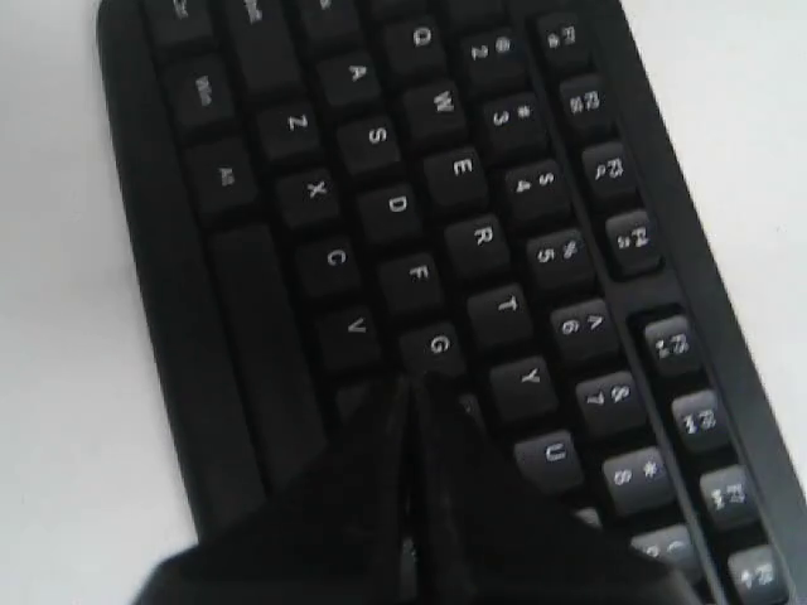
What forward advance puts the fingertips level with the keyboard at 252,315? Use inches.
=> Approximately 1.7 in.
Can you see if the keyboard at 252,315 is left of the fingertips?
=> Yep.
